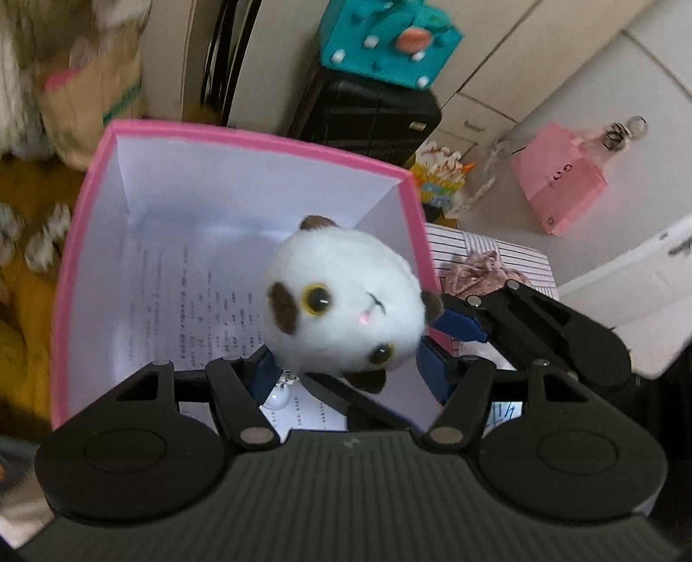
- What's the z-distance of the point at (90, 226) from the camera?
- 125 millimetres
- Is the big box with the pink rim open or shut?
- It is open.
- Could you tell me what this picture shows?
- A black gripper holds a white and brown plush animal head above an open pink-edged box in a cluttered room.
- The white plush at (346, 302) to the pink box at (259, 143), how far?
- 118 millimetres
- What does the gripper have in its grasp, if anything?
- A white and brown plush toy
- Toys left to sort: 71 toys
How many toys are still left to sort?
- 71 toys
